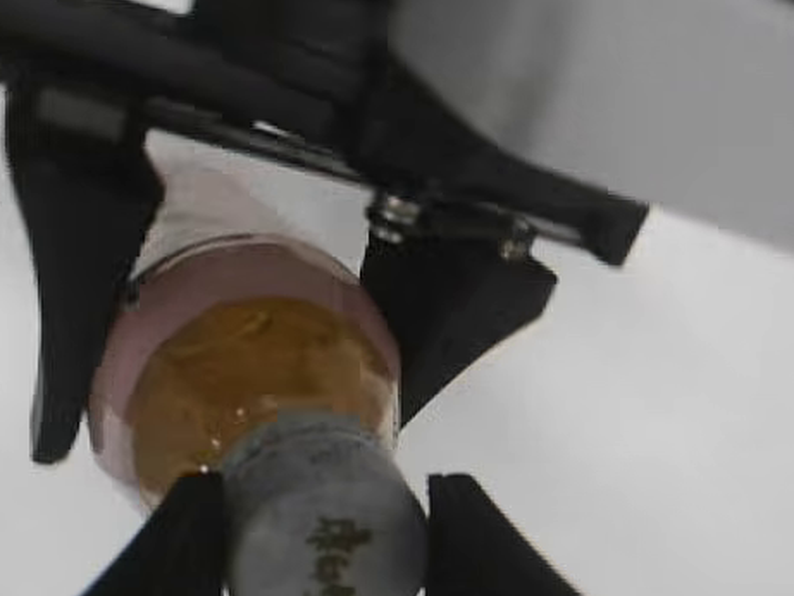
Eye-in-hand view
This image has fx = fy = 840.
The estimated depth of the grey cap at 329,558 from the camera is 0.108 m.
